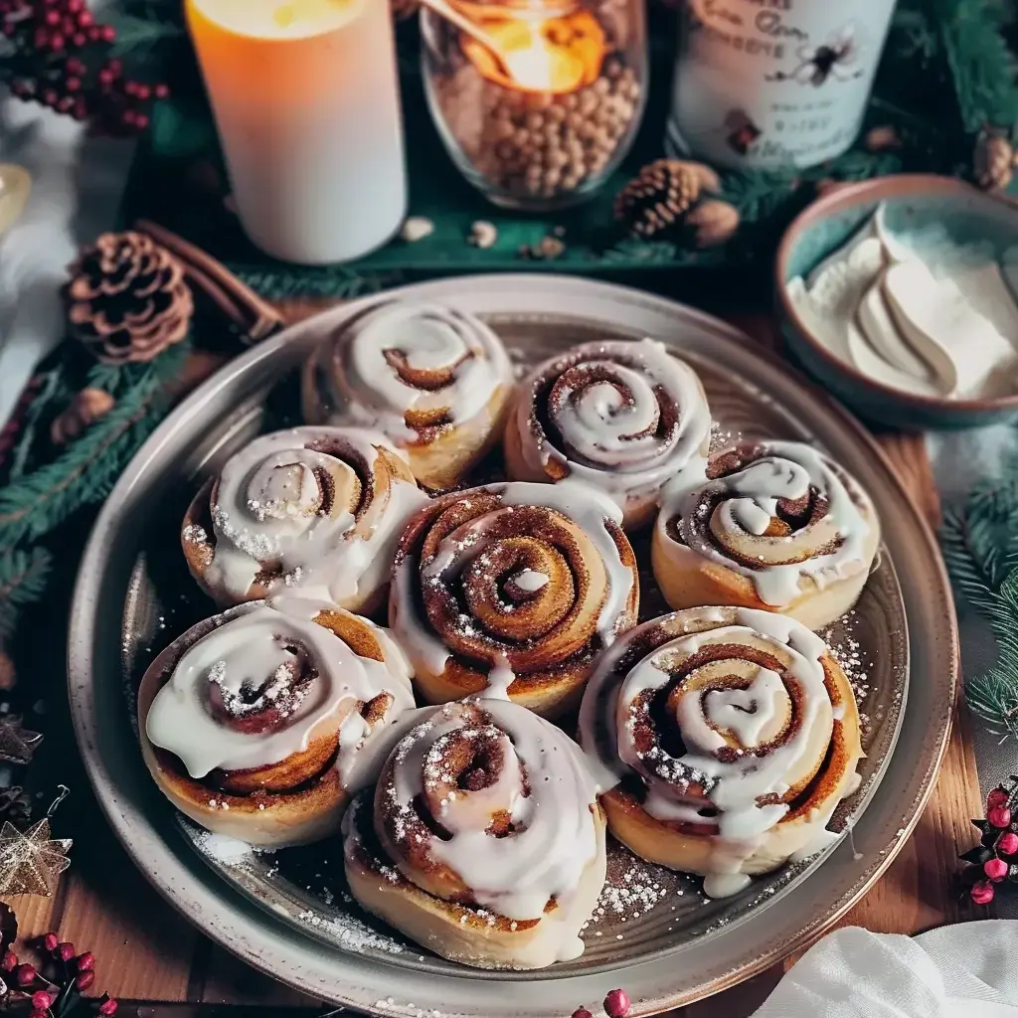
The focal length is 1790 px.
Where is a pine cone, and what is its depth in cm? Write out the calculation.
Pixel: (127, 298)
Edge pixels: (110, 234), (143, 361)
Span in the image = √((143 − 110)² + (361 − 234)²) = 131 px
Real span ≈ 5.0 cm
Distance from the camera = focal length × real span / span in the image = 1790 × 5.0 / 131 = 68.3 cm
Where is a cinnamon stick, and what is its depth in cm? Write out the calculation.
Pixel: (219, 285)
Edge pixels: (139, 219), (272, 333)
Span in the image = √((272 − 139)² + (333 − 219)²) = 175 px
Real span ≈ 6.8 cm
Distance from the camera = focal length × real span / span in the image = 1790 × 6.8 / 175 = 69.6 cm
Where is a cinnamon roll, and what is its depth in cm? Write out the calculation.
Pixel: (721, 741)
Edge pixels: (631, 631), (812, 853)
Span in the image = √((812 − 631)² + (853 − 631)²) = 286 px
Real span ≈ 9.0 cm
Distance from the camera = focal length × real span / span in the image = 1790 × 9.0 / 286 = 56.3 cm
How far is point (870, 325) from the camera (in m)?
0.674
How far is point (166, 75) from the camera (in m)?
0.760
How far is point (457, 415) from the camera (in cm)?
62.9
